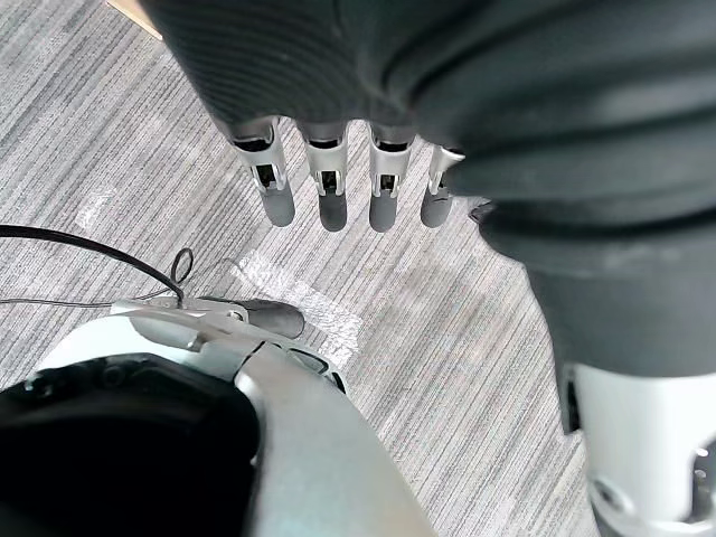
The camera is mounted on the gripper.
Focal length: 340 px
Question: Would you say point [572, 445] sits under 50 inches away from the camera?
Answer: Yep.

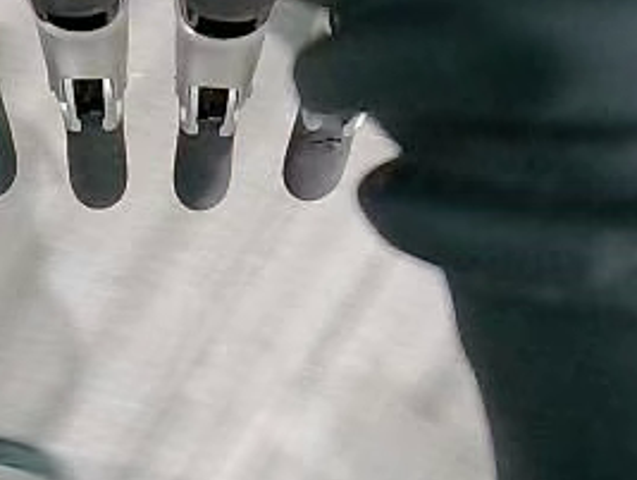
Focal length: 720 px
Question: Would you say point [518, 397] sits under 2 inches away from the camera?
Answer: Nope.

